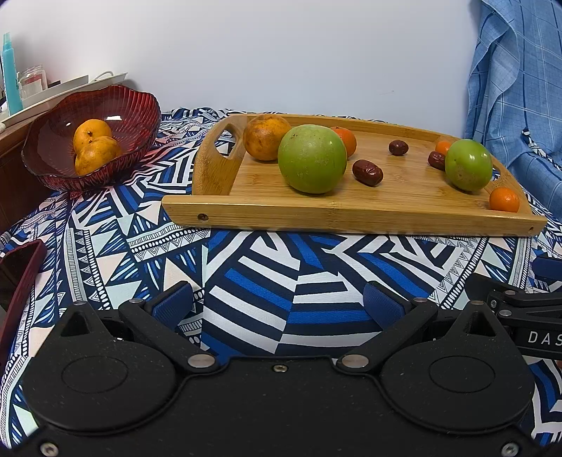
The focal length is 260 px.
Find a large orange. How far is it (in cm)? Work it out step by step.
Position in the image: (265, 136)
Opposite edges: (254, 158), (274, 114)
Size in pixels = sqrt((274 - 254)^2 + (158 - 114)^2) = 48 px
Physical size: about 5.0 cm
Depth = focal length * physical size / size in pixels = 260 * 5.0 / 48 = 27.1 cm
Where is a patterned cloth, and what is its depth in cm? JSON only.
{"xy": [288, 281], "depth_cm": 16.2}
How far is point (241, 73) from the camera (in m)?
0.562
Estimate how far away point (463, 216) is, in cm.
17.5
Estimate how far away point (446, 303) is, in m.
0.142
